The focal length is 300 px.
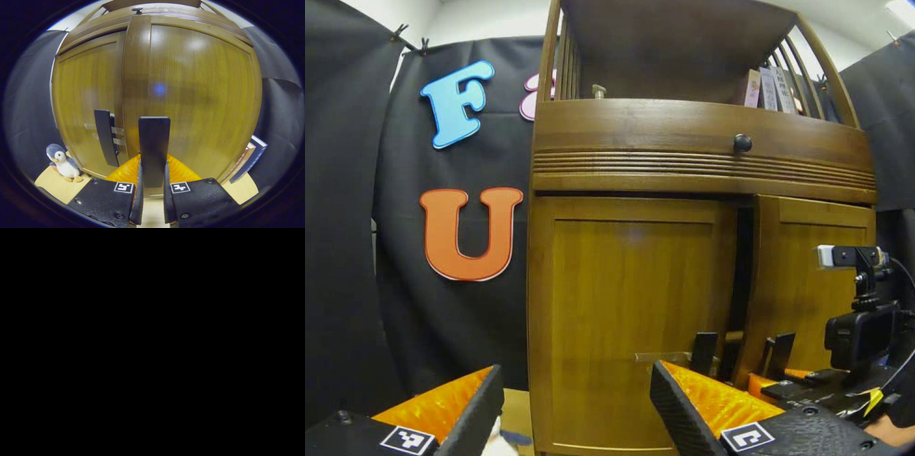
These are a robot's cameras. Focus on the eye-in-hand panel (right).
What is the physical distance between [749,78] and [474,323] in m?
1.040

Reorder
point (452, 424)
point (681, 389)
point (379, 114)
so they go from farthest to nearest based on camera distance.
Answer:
point (379, 114) → point (681, 389) → point (452, 424)

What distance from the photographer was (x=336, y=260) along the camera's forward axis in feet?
1.608

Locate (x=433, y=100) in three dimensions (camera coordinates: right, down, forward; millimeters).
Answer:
(-525, -454, 716)

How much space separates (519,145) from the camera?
780 mm

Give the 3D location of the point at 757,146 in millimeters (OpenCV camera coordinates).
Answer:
(200, -125, 352)

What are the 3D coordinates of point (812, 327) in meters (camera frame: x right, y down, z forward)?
(0.281, 0.149, 0.317)

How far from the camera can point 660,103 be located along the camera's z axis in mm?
362

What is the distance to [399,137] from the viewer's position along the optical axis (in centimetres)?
66.8

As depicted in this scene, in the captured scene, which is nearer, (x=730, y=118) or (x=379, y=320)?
(x=730, y=118)

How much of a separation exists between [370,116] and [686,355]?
948mm

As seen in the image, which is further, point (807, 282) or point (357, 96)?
point (357, 96)

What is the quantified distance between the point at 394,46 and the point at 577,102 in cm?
78.5

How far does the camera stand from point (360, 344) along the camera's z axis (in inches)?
20.64

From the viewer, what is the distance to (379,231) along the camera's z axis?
0.654 meters

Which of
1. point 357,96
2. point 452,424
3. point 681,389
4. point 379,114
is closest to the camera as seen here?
point 452,424

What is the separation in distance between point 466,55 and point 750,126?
0.906 meters

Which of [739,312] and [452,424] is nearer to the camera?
[452,424]

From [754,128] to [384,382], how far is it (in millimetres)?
1105

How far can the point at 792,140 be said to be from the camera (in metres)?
0.351

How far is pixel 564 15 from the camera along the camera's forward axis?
51.3 cm

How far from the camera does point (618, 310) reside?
35.6 cm

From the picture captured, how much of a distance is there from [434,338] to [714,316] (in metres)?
0.799
